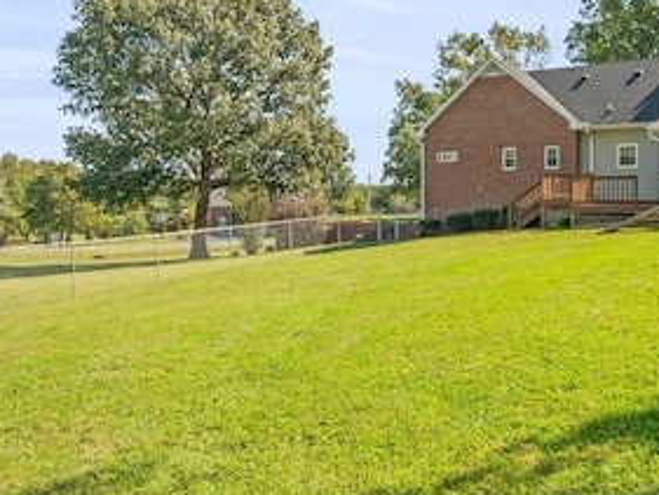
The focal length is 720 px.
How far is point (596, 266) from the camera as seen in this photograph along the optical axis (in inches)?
397

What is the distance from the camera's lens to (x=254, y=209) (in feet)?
130

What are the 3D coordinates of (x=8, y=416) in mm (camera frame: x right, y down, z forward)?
(-2659, 1381, 6468)

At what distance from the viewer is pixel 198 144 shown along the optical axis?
109ft

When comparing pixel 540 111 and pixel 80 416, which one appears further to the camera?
pixel 540 111

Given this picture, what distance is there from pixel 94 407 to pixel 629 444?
433 cm

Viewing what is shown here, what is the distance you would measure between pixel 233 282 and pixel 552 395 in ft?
32.8

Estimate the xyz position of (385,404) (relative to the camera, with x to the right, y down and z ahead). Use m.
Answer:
(0.43, 1.14, 5.41)

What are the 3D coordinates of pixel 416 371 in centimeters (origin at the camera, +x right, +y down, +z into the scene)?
(74, 102, 607)

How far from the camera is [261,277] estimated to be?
48.3 feet

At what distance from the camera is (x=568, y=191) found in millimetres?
23078

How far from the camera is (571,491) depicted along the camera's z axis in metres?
3.73

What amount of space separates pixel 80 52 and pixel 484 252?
26292mm

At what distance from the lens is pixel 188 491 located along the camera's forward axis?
4491mm

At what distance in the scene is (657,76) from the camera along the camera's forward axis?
2577 cm

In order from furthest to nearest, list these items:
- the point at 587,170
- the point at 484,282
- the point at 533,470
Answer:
the point at 587,170 > the point at 484,282 > the point at 533,470

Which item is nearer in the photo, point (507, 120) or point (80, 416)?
point (80, 416)

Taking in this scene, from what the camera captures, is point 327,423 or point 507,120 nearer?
point 327,423

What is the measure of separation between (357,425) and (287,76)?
32576 millimetres

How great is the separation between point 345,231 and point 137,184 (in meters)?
10.5

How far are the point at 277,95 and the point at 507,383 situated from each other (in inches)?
1248

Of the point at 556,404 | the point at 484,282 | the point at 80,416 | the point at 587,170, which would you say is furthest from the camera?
the point at 587,170

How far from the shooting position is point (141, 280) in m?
18.6
